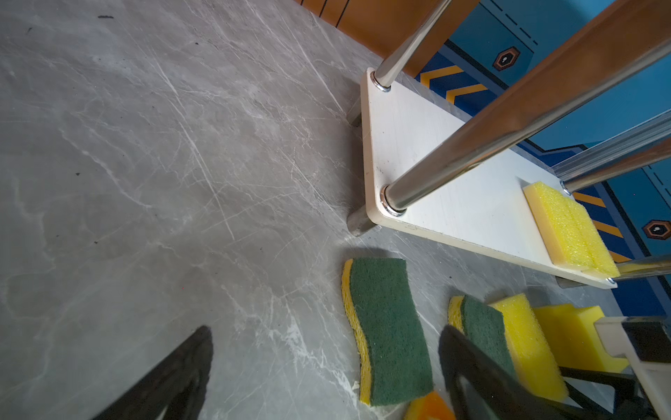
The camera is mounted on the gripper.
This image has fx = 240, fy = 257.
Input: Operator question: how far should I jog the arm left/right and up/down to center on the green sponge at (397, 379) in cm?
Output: right: 5.9 cm and down: 12.0 cm
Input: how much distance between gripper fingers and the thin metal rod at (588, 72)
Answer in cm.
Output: 16.2 cm
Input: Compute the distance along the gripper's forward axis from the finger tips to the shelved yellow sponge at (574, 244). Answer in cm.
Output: 20.3 cm
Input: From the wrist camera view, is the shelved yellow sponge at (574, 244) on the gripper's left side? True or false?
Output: false
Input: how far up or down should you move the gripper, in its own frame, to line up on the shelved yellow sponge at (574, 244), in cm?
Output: down: 10.2 cm
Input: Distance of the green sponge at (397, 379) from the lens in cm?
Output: 19.5 cm
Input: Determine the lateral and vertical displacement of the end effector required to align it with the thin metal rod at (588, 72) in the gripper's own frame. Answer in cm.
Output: right: 12.1 cm and up: 9.0 cm
